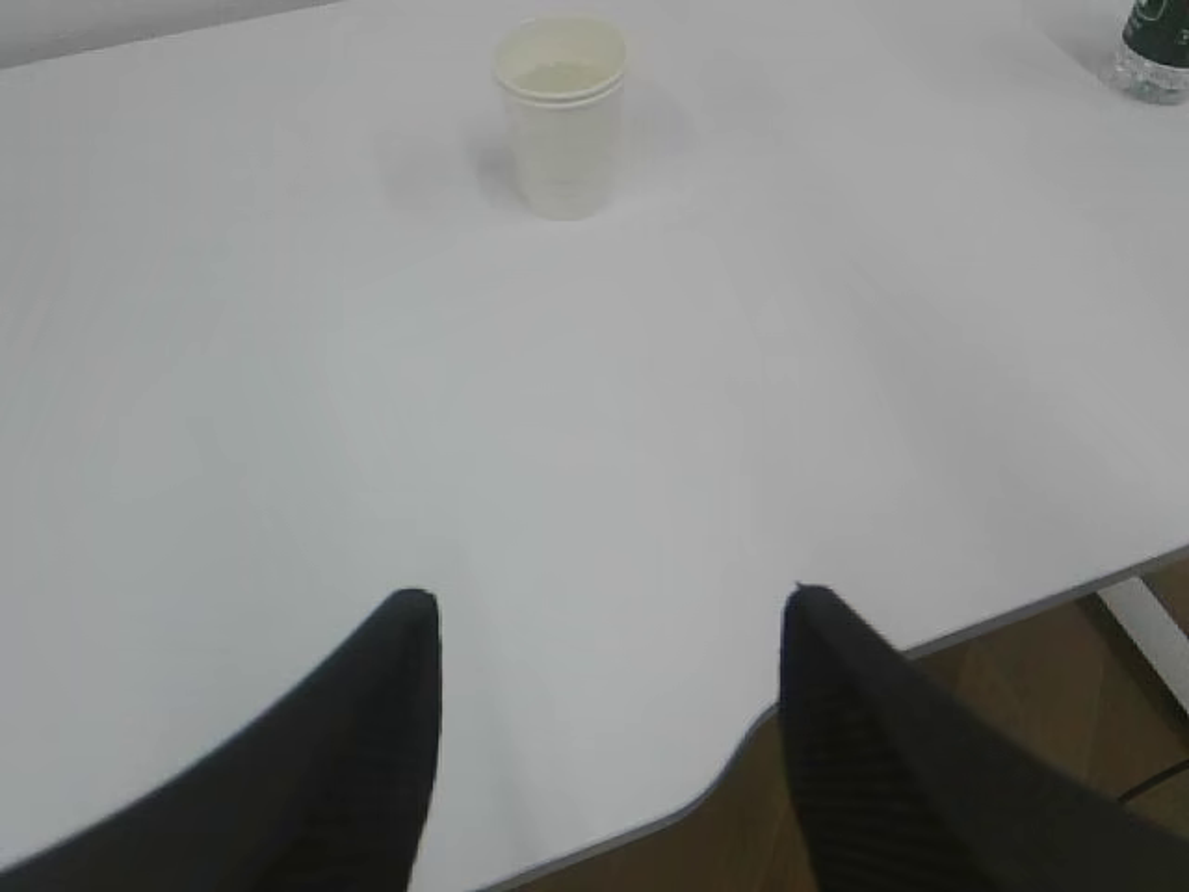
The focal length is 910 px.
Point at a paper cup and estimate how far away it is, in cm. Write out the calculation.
Position in the image: (560, 118)
Edge pixels: (508, 118), (619, 118)
Size in pixels = 619 - 508 = 111 px
True size ≈ 5.6 cm
Depth = focal length × true size / size in pixels = 910 × 5.6 / 111 = 45.9 cm
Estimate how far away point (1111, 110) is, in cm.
53.6
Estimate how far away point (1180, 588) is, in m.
1.147
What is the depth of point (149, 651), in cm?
35.4
